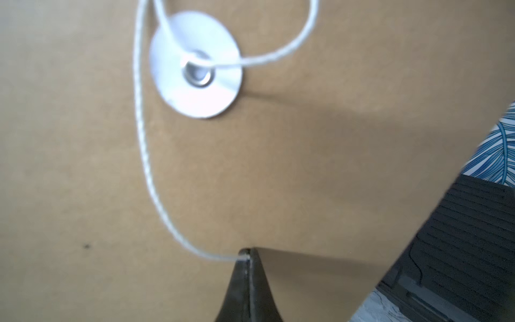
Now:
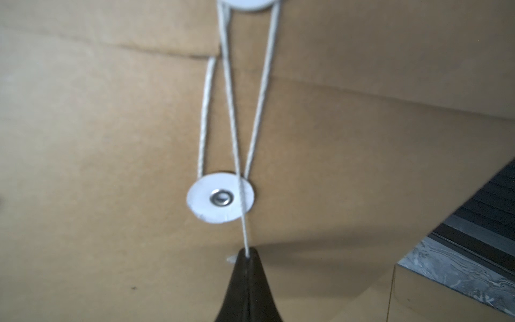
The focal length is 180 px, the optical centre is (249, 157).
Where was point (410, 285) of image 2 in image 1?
out of view
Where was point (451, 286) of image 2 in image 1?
out of view
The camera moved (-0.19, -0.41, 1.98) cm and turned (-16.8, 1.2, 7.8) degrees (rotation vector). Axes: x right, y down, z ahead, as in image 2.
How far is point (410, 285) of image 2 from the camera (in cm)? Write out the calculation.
Match in image 1: out of view, so can't triangulate
Depth by eye: about 27.5 cm
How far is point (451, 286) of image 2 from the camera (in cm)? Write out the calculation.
Match in image 1: out of view, so can't triangulate
Depth by eye: about 26.3 cm
